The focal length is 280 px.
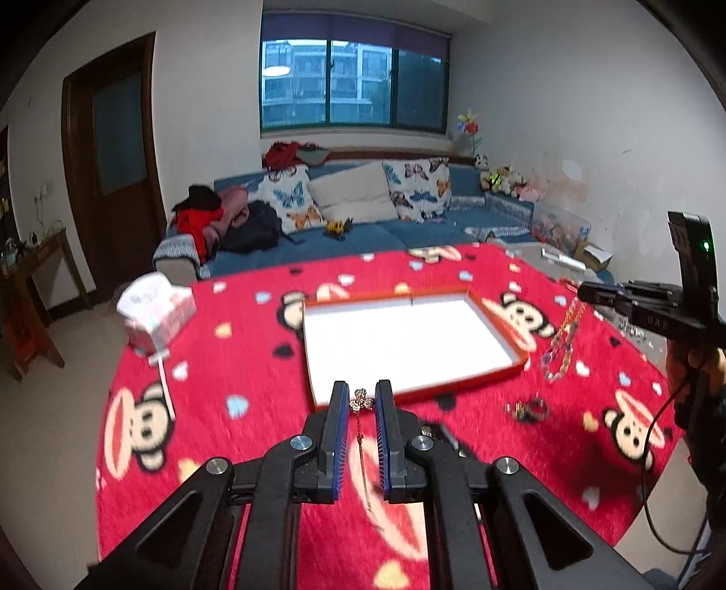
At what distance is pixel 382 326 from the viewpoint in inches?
16.91

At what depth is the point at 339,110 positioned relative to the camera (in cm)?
222.9

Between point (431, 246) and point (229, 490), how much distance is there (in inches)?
63.49

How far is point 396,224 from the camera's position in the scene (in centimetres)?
182.1

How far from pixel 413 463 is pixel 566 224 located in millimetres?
2203

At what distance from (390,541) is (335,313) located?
1.099 feet

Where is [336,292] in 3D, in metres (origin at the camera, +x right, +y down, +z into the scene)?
(-0.049, -0.042, 0.506)

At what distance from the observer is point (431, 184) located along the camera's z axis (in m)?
1.957

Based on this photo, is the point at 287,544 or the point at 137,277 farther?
the point at 137,277

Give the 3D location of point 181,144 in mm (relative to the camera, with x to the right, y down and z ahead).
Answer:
(-1258, -1174, 1347)

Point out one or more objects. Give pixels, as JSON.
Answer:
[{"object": "clover-pendant necklace", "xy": [362, 402]}]

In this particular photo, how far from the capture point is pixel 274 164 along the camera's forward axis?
1694 millimetres

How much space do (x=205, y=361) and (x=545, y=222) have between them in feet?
7.070

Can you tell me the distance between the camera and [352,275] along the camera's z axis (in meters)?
0.556

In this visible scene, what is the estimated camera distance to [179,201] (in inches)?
61.70

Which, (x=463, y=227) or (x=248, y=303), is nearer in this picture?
(x=248, y=303)

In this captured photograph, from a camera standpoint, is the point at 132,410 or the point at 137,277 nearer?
the point at 132,410

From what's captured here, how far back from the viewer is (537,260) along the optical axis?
693 millimetres
